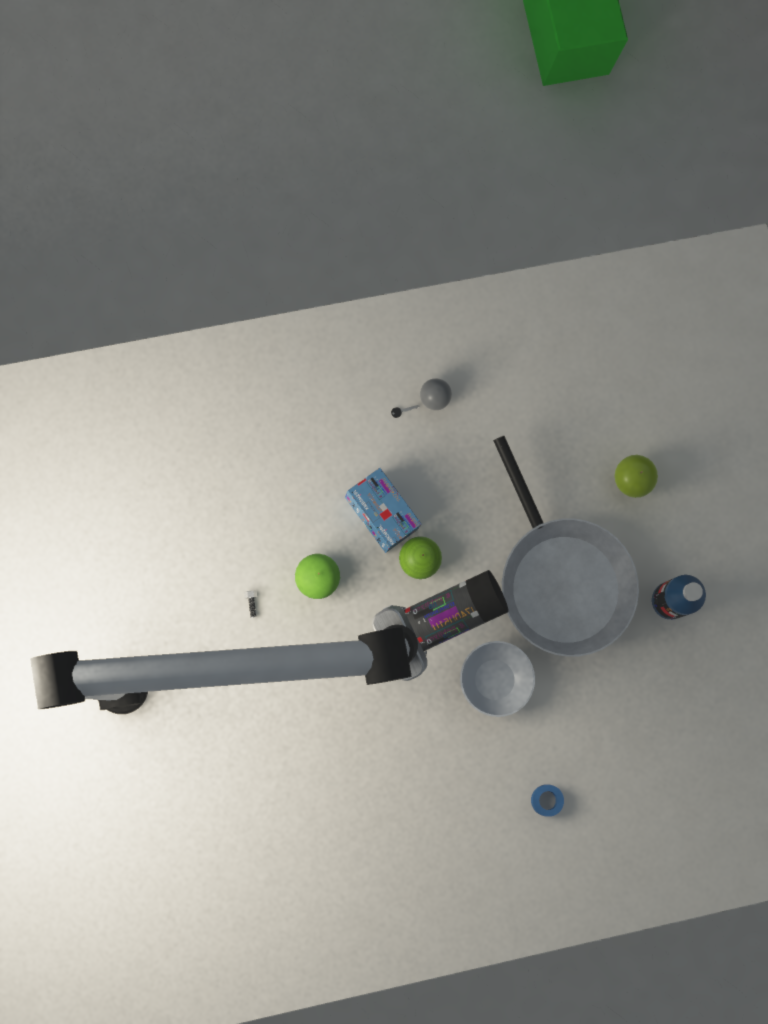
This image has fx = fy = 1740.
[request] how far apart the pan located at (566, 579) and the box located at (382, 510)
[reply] approx. 1.2 feet
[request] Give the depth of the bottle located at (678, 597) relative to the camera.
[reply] approx. 9.6 feet
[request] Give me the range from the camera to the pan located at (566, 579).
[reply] approx. 10.0 feet
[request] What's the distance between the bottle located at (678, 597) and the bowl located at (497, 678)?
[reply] approx. 1.1 feet
